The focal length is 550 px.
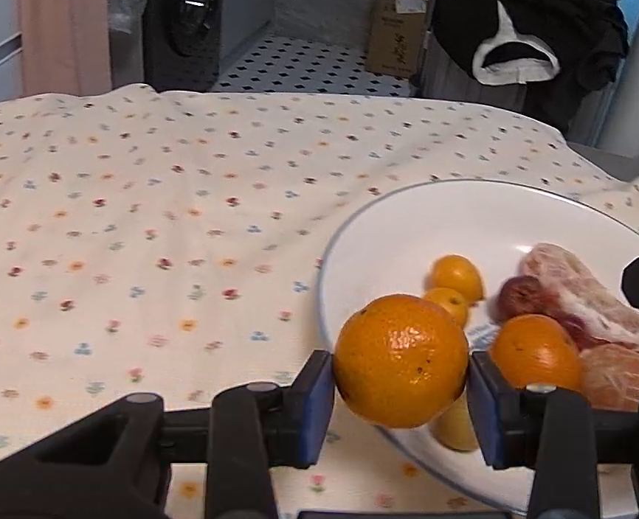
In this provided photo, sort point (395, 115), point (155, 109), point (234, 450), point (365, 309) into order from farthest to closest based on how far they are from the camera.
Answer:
point (395, 115), point (155, 109), point (365, 309), point (234, 450)

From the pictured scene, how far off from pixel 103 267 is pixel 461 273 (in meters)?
0.183

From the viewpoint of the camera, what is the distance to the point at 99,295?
0.855 ft

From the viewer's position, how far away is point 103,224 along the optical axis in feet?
1.001

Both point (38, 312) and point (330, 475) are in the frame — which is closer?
point (330, 475)

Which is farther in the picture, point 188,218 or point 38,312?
point 188,218

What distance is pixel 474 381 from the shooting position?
134 mm

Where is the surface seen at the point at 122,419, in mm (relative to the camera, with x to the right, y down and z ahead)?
(-37, 30, 95)

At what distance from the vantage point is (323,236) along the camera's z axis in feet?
1.011

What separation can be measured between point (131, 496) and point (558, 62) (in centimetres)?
113.6

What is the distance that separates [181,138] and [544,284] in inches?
10.23

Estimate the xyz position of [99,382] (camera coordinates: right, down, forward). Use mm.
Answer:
(-98, 54, 225)

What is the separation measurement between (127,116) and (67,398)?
258 mm

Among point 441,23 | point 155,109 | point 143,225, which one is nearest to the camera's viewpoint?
point 143,225

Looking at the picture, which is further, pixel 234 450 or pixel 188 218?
pixel 188 218

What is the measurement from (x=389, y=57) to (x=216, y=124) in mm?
2102

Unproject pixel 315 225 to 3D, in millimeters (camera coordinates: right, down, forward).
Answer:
(-2, -20, 315)

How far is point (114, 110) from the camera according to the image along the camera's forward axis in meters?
0.406

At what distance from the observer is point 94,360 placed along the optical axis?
233 mm

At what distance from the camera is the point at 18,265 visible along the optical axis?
0.891 feet

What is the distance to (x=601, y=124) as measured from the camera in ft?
3.844

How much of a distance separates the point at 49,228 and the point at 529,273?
10.74 inches

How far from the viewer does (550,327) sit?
0.215 m
